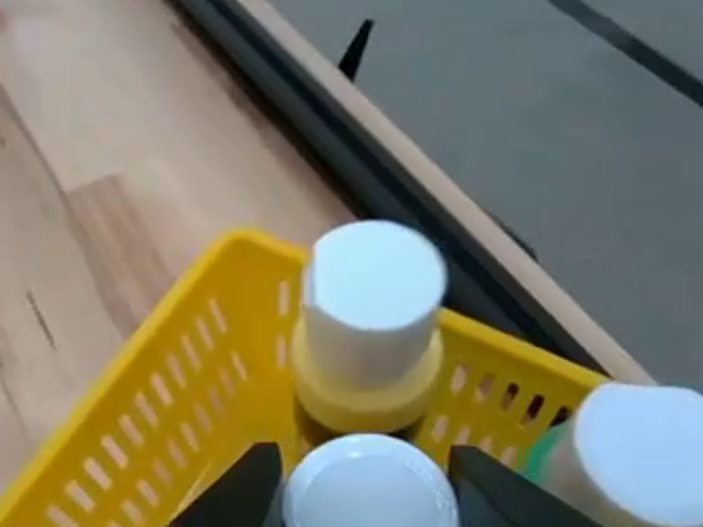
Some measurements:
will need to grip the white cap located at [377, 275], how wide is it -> around 0.025 m
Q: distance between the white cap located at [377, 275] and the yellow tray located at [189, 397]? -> around 0.091 m
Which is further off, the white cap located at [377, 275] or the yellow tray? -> the yellow tray
